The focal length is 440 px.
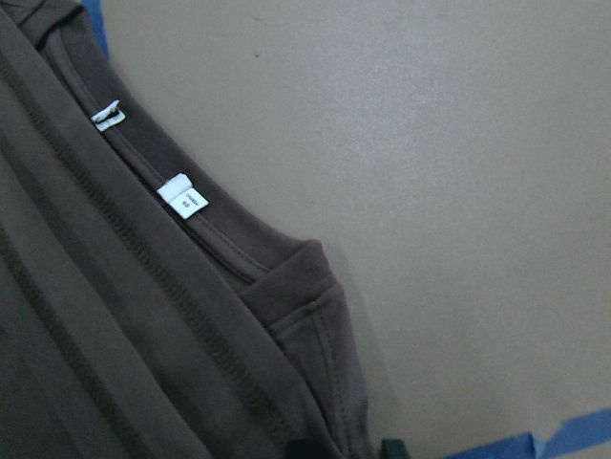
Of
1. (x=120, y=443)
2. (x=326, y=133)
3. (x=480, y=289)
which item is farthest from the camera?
(x=326, y=133)

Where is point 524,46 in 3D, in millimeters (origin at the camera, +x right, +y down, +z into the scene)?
(99, -83, 200)

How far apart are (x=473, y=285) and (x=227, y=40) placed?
15.8 cm

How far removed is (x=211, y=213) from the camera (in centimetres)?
18.5

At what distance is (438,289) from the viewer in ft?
0.557

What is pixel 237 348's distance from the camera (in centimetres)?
15.8

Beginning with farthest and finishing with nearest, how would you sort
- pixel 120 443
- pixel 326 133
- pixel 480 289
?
pixel 326 133 → pixel 480 289 → pixel 120 443

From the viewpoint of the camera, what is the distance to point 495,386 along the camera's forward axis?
0.518ft

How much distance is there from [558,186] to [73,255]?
19.8cm

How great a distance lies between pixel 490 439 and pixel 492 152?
0.364ft

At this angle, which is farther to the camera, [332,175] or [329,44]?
[329,44]

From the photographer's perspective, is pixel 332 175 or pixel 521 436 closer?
pixel 521 436

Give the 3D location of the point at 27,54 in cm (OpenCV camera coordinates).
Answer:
(-13.3, -8.2, 20.9)

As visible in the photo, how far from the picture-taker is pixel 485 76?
197 millimetres

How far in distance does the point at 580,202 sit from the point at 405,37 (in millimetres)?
105

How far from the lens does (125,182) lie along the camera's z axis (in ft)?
0.603

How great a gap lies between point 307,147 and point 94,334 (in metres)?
0.112

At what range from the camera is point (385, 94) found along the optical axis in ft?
0.650

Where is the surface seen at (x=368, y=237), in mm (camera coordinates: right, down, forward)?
(25, 4, 178)

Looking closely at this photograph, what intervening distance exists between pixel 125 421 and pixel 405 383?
98 mm

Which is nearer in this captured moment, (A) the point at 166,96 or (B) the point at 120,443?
(B) the point at 120,443

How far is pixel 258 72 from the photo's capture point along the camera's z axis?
8.12 inches

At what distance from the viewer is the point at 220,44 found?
0.213m
